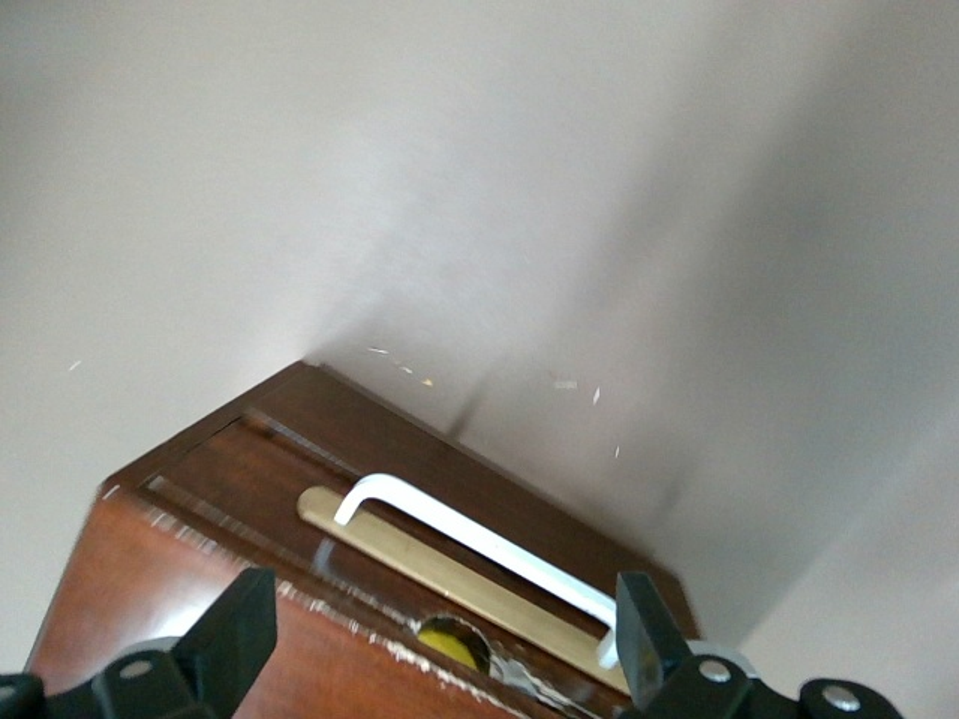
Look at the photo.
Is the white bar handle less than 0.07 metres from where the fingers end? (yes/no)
no

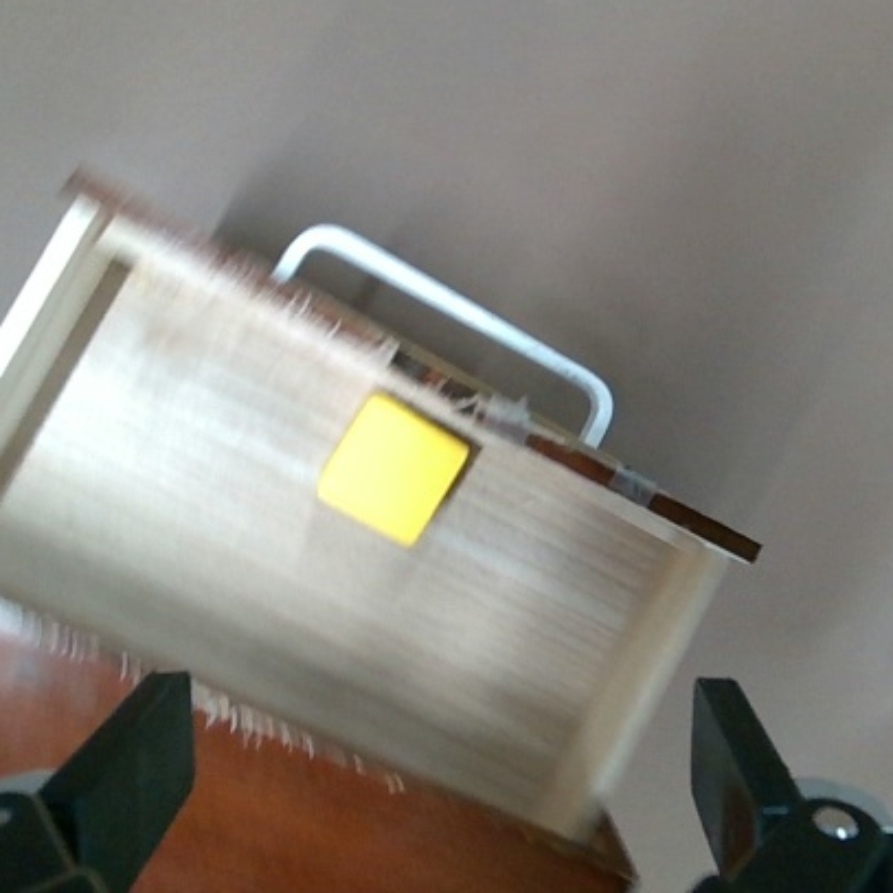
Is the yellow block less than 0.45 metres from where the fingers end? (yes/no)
yes

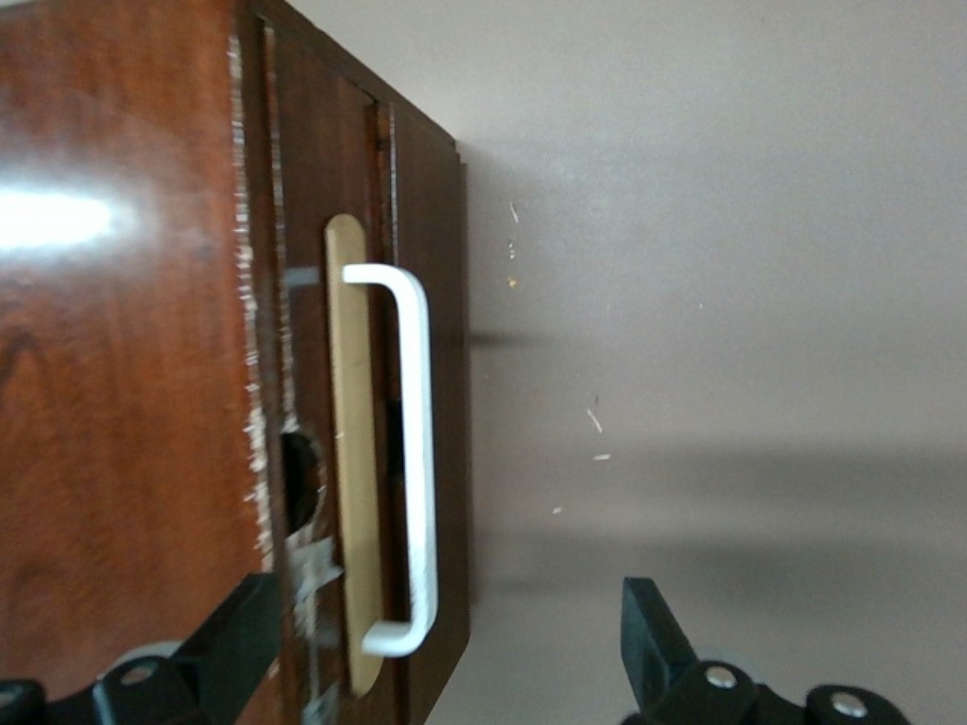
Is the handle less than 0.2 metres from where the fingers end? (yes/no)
yes

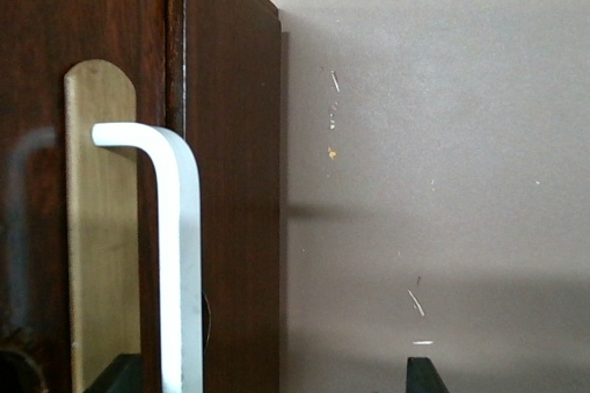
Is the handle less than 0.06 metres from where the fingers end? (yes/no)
no

